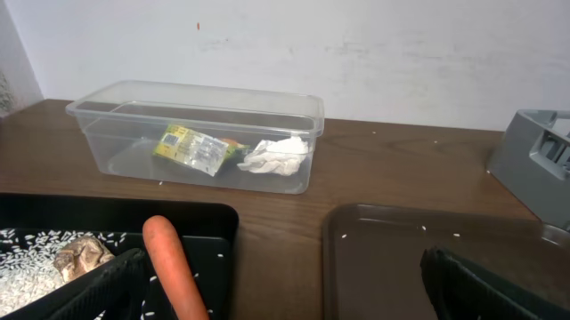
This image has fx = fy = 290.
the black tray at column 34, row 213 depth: 30 centimetres
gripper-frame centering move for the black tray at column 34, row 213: Left 27 centimetres / down 11 centimetres
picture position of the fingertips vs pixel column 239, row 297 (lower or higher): Higher
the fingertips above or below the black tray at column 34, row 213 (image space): Below
